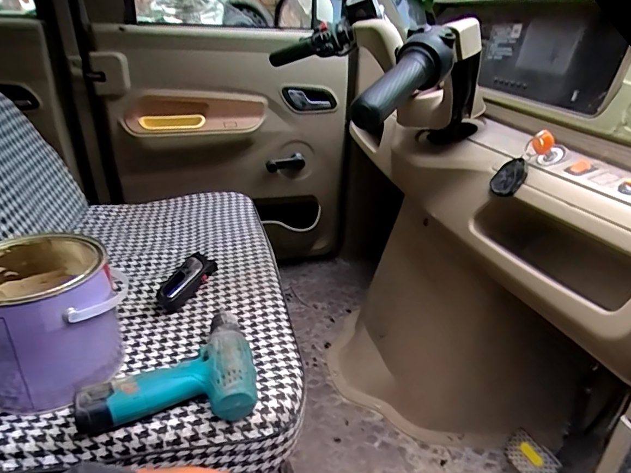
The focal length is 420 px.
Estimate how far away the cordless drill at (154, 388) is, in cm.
53.3
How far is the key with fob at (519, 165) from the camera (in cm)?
56.8
